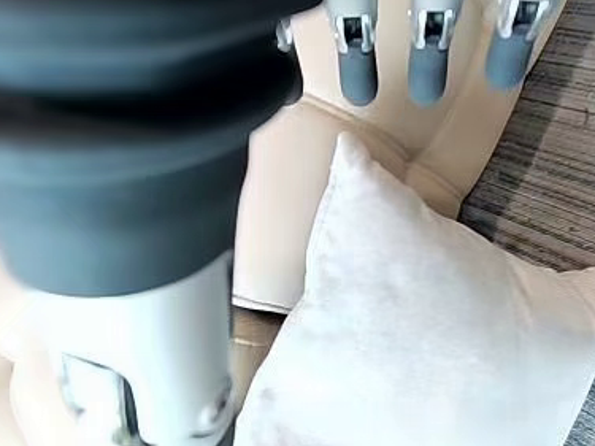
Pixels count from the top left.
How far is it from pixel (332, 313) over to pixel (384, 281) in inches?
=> 1.9 in
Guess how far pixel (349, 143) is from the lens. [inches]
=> 15.7 in
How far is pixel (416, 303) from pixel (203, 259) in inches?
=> 13.4 in
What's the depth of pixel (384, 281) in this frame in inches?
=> 15.3 in
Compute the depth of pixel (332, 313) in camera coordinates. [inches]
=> 15.0 in
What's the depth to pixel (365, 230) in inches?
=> 15.1 in
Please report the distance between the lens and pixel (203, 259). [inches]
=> 3.4 in
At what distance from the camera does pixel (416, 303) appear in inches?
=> 15.9 in
